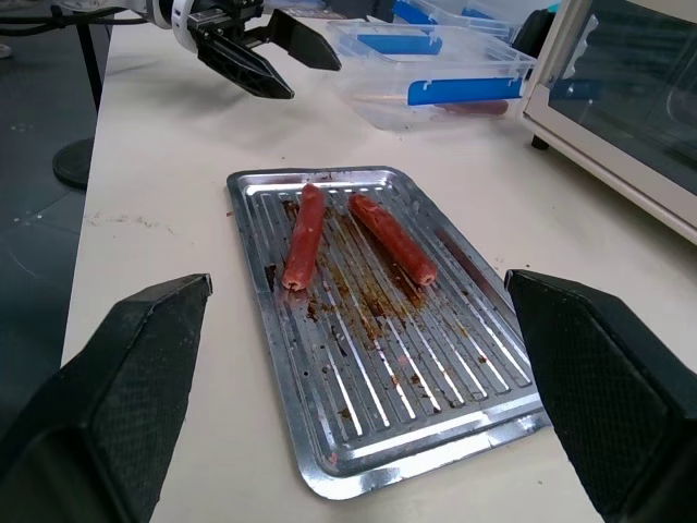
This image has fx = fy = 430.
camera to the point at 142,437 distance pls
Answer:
2.6 in.
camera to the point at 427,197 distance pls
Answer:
12.9 in.
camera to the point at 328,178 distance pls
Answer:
12.9 in.
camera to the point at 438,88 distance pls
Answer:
16.8 in.
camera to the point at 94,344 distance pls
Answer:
2.5 in.
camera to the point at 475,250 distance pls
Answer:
11.2 in.
